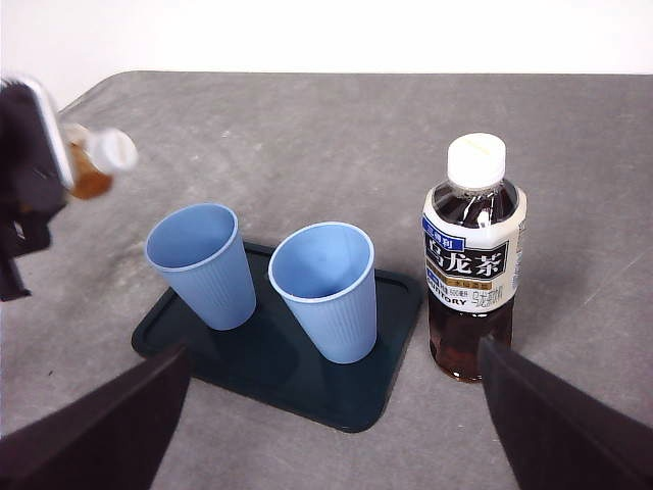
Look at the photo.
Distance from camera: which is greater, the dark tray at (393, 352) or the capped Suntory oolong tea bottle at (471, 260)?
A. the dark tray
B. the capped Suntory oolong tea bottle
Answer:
A
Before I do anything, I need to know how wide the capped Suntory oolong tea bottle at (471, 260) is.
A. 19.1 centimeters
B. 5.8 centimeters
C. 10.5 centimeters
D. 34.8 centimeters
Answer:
B
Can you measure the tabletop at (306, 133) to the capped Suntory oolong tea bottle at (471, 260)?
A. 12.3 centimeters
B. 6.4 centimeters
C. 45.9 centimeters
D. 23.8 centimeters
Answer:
C
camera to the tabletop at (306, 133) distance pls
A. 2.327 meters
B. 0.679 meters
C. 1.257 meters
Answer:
B
